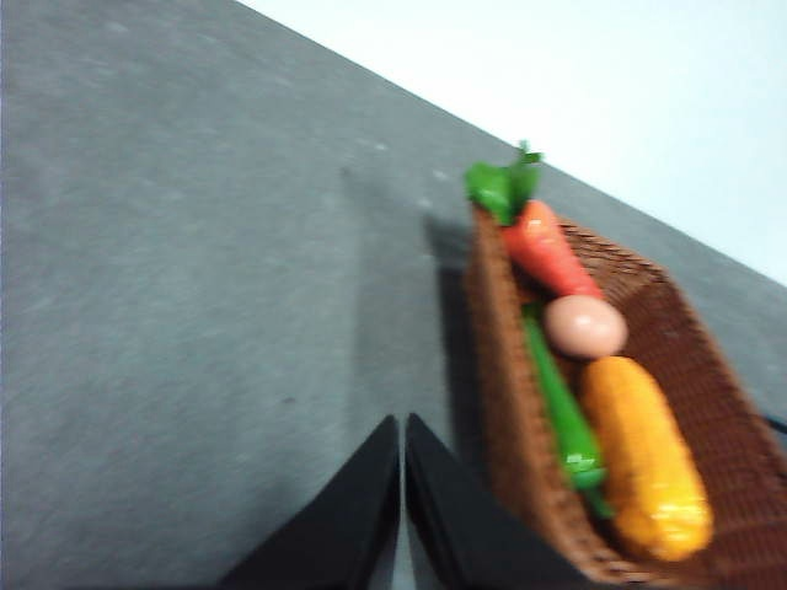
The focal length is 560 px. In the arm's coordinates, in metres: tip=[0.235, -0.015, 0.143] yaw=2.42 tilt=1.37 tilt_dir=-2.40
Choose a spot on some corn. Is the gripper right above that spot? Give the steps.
Corn: pixel (646, 457)
Where the gripper would land: below the image
Error right in the image ~ 0.166 m
Error up in the image ~ 0.103 m
Image right, in the arm's axes = (cos(yaw), sin(yaw)) = (cos(2.42), sin(2.42)) = (-0.751, 0.661)
Image up, in the arm's axes = (-sin(yaw), cos(yaw)) = (-0.661, -0.751)
Move = error right * image right + error up * image up = 0.166 * (-0.751, 0.661) + 0.103 * (-0.661, -0.751) = (-0.193, 0.032) m
New position = tip + move = (0.235, -0.015) + (-0.193, 0.032) = (0.042, 0.017) m
Distance to move = sqrt((-0.193)**2 + 0.032**2) = 0.196 m
Lined up (within 0.02 m)? 0.196 >= 0.02, so no
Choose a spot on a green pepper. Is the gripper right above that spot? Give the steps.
Green pepper: pixel (560, 400)
Where the gripper would land: below the image
Error right in the image ~ 0.128 m
Error up in the image ~ 0.134 m
Image right, in the arm's axes = (cos(yaw), sin(yaw)) = (cos(2.42), sin(2.42)) = (-0.751, 0.661)
Image up, in the arm's axes = (-sin(yaw), cos(yaw)) = (-0.661, -0.751)
Move = error right * image right + error up * image up = 0.128 * (-0.751, 0.661) + 0.134 * (-0.661, -0.751) = (-0.185, -0.016) m
New position = tip + move = (0.235, -0.015) + (-0.185, -0.016) = (0.050, -0.031) m
Distance to move = sqrt((-0.185)**2 + (-0.016)**2) = 0.186 m
Lined up (within 0.02 m)? 0.186 >= 0.02, so no
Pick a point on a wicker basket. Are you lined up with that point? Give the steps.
Wicker basket: pixel (719, 368)
Where the gripper would land: below the image
Error right in the image ~ 0.265 m
Error up in the image ~ 0.206 m
Image right, in the arm's axes = (cos(yaw), sin(yaw)) = (cos(2.42), sin(2.42)) = (-0.751, 0.661)
Image up, in the arm's axes = (-sin(yaw), cos(yaw)) = (-0.661, -0.751)
Move = error right * image right + error up * image up = 0.265 * (-0.751, 0.661) + 0.206 * (-0.661, -0.751) = (-0.335, 0.020) m
New position = tip + move = (0.235, -0.015) + (-0.335, 0.020) = (-0.100, 0.005) m
Distance to move = sqrt((-0.335)**2 + 0.020**2) = 0.336 m
Lined up (within 0.02 m)? 0.336 >= 0.02, so no
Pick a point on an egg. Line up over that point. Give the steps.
Egg: pixel (585, 326)
Where the gripper would land: below the image
Error right in the image ~ 0.167 m
Error up in the image ~ 0.213 m
Image right, in the arm's axes = (cos(yaw), sin(yaw)) = (cos(2.42), sin(2.42)) = (-0.751, 0.661)
Image up, in the arm's axes = (-sin(yaw), cos(yaw)) = (-0.661, -0.751)
Move = error right * image right + error up * image up = 0.167 * (-0.751, 0.661) + 0.213 * (-0.661, -0.751) = (-0.266, -0.050) m
New position = tip + move = (0.235, -0.015) + (-0.266, -0.050) = (-0.031, -0.065) m
Distance to move = sqrt((-0.266)**2 + (-0.050)**2) = 0.271 m
Lined up already (within 0.02 m)? 0.271 >= 0.02, so no
